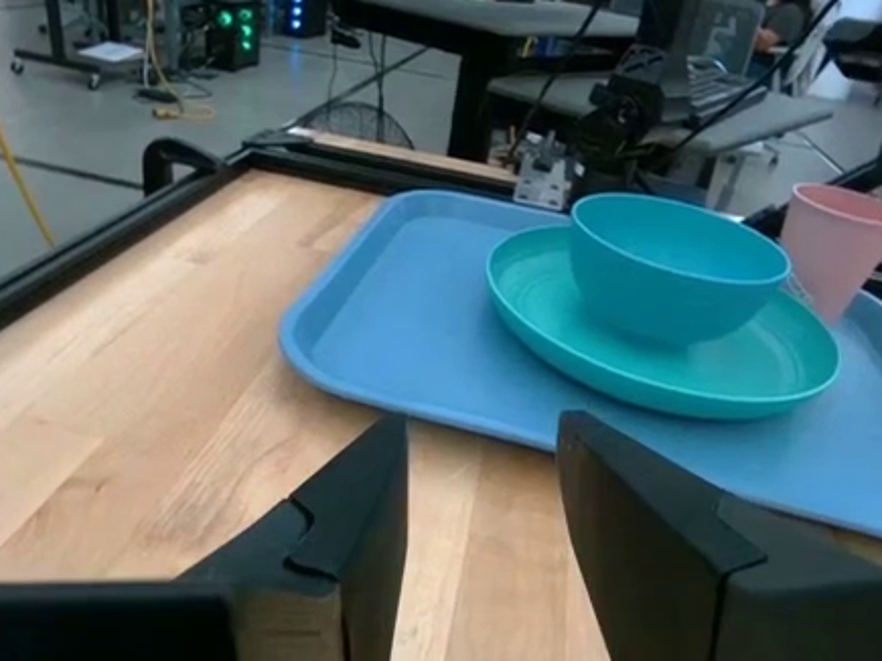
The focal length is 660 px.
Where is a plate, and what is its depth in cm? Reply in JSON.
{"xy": [743, 376], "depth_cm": 45.7}
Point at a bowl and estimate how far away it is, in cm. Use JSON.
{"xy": [657, 272], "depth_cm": 41.0}
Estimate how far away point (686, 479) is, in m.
0.079
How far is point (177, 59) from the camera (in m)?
4.311
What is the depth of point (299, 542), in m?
0.065
